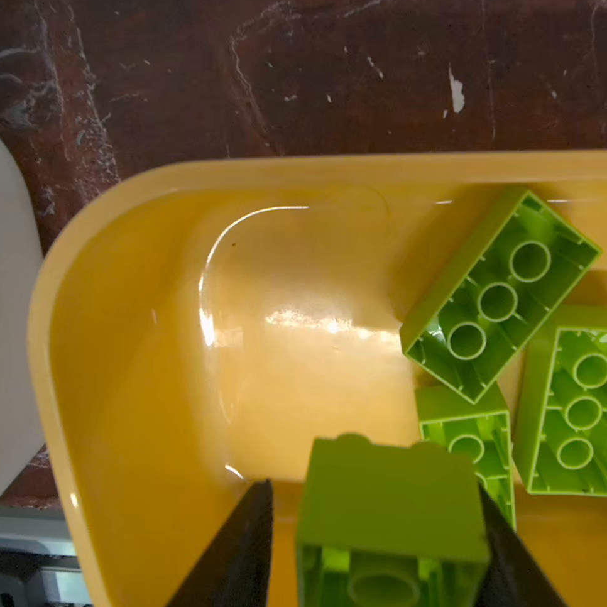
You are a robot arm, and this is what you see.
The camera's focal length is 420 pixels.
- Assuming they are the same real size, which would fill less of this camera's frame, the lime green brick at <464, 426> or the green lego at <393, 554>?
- The lime green brick.
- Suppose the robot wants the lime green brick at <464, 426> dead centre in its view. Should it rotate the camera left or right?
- Right.
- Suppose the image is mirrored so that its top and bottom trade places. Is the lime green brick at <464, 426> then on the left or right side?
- Right.
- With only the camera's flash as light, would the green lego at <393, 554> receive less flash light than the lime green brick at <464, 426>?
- No.
